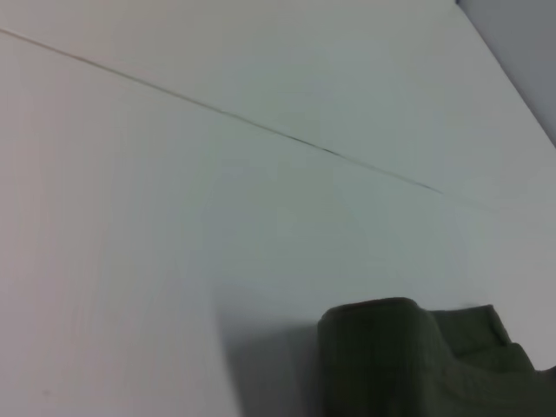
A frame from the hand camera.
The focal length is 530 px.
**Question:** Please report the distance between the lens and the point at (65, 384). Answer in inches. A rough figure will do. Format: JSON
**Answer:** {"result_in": 7}

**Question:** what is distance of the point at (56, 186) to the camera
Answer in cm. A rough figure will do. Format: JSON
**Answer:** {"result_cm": 22}

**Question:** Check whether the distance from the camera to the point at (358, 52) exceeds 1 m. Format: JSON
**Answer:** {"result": false}

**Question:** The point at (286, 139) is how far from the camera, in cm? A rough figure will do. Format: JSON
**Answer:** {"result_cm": 35}

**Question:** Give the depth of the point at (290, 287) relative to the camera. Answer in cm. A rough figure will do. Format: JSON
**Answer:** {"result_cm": 26}

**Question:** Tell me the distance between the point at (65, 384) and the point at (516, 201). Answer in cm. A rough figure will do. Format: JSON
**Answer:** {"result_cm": 50}

